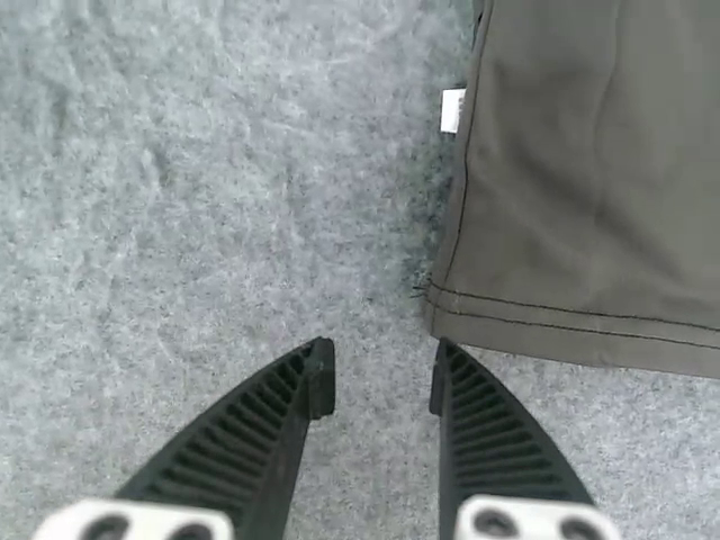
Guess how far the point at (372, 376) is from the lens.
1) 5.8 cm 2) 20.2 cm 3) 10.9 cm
2)

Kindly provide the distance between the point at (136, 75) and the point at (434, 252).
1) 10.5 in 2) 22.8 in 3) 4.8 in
3)

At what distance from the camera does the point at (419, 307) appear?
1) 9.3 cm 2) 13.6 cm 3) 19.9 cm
3)

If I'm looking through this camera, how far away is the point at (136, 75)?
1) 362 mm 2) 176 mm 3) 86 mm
2)

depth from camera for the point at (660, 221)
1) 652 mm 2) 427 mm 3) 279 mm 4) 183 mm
4)

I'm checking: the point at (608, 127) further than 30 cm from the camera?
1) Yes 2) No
2)

